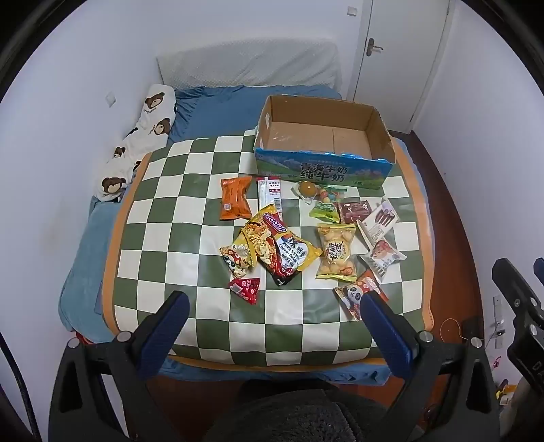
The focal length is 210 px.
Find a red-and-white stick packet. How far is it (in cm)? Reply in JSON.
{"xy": [270, 194], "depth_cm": 53.1}
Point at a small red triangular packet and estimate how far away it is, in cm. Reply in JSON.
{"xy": [247, 288], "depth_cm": 43.2}
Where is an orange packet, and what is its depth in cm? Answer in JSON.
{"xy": [235, 199], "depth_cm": 52.2}
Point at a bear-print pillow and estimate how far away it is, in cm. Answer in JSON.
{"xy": [142, 136], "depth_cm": 104.2}
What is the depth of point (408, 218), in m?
0.486
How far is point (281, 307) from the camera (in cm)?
42.6
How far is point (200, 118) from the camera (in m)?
1.222
